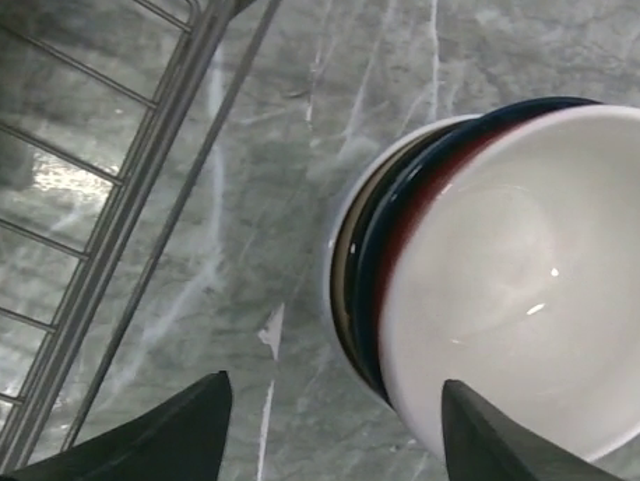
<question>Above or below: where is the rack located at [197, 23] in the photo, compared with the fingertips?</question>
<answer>Above.</answer>
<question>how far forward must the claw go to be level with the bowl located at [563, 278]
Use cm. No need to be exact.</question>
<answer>Around 6 cm.</answer>
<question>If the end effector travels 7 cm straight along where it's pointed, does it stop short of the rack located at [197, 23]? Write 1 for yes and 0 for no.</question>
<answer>1</answer>
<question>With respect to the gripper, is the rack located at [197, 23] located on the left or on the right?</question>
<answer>Left.</answer>
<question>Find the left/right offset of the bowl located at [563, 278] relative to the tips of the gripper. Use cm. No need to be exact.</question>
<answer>8 cm to the right.</answer>
